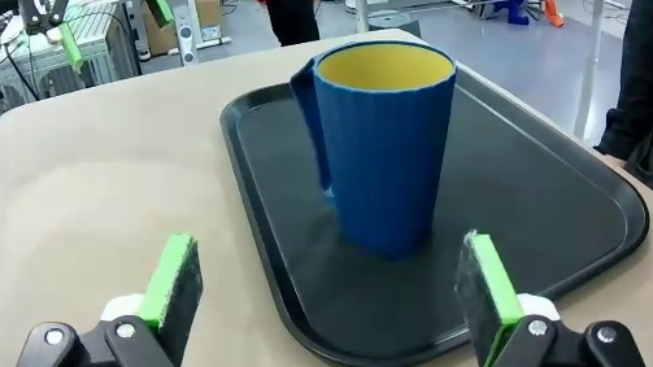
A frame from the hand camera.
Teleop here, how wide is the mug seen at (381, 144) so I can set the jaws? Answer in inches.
2.8 in
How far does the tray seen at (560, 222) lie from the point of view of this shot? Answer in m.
0.295 m
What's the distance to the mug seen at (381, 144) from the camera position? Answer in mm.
250 mm
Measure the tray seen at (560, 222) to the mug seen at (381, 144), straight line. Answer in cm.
15.3 cm
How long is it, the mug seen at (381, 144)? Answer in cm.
13.3 cm
